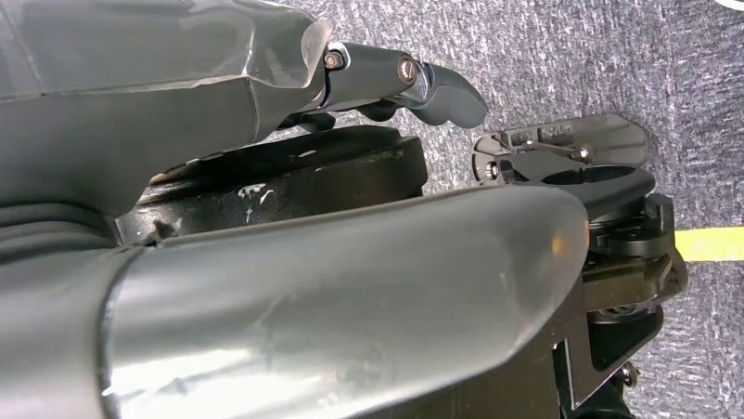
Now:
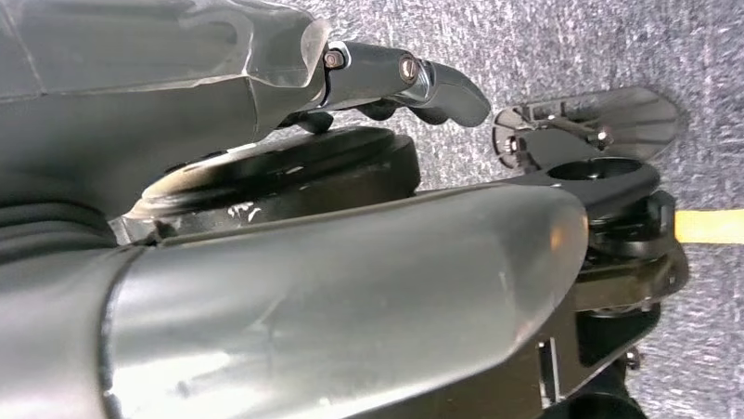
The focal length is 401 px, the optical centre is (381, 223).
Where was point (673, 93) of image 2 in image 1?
[642, 119]
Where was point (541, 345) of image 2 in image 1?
[554, 346]
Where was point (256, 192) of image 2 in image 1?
[268, 174]
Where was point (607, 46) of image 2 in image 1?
[577, 77]
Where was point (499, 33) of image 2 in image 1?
[476, 65]
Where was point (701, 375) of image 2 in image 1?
[687, 396]
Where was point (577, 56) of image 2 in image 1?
[550, 85]
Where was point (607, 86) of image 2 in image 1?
[579, 114]
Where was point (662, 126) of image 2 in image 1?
[634, 150]
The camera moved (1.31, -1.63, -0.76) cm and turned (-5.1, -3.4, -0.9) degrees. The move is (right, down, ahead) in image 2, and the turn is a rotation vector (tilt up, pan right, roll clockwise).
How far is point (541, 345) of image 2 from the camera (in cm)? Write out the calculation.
Same point in image 1: (554, 346)
Lens distortion: small
With the camera's turn undone = (554, 346) rotated by (5.1, 3.4, 0.9) degrees = (577, 314)
Shift in x = 577 - 541 = 36 px
Pixels from centre = 577 - 381 = 196 px
Depth = (focal length * move right - pixels from centre * move ahead) / shift = (401 * 1.31 - 196 * (-0.76)) / 36 = (525.31 - (-148.96)) / 36 = 674.27 / 36 = 18.7 cm
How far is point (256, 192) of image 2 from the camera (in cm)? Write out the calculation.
Same point in image 1: (268, 174)
Lens distortion: small
With the camera's turn undone = (268, 174) rotated by (5.1, 3.4, 0.9) degrees = (293, 137)
Shift in y = 137 - 192 = -55 px
Pixels from centre = 137 - 223 = -86 px
Depth = (focal length * move down - pixels from centre * move ahead) / shift = (401 * (-1.63) - (-86) * (-0.76)) / (-55) = (-653.63 - 65.36) / (-55) = -718.99 / (-55) = 13.1 cm
